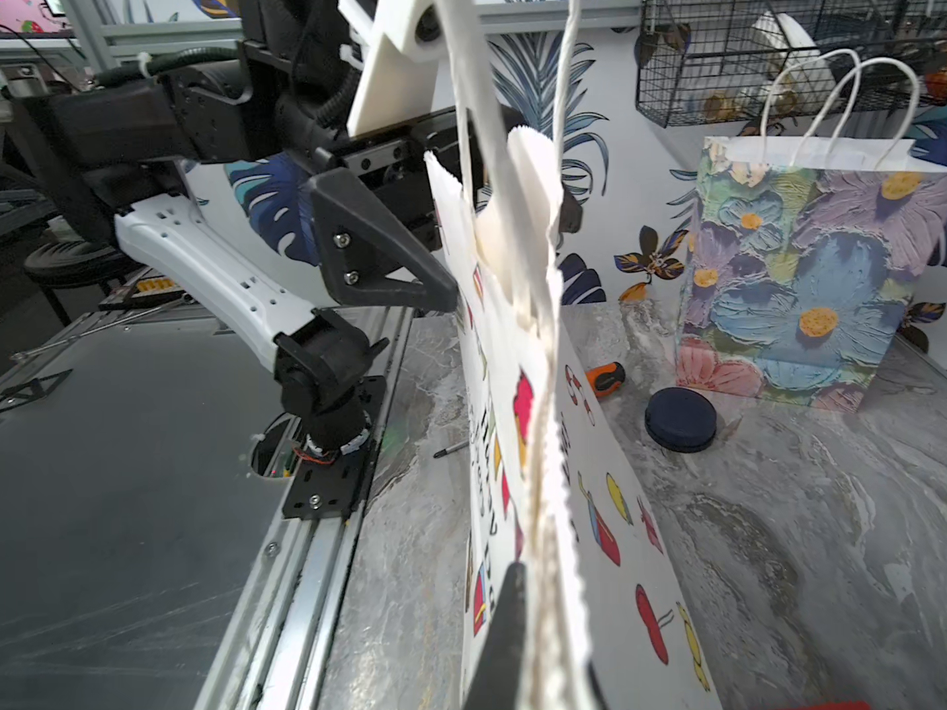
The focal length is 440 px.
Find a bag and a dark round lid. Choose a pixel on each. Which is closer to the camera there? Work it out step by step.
Bag: at (817, 226), depth ~ 44.6 cm
Dark round lid: at (681, 416), depth ~ 51.8 cm
Depths: 44.6 < 51.8
Closer to the camera: bag
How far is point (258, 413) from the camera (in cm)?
57.6
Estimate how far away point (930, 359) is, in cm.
63.6
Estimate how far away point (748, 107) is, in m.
0.524
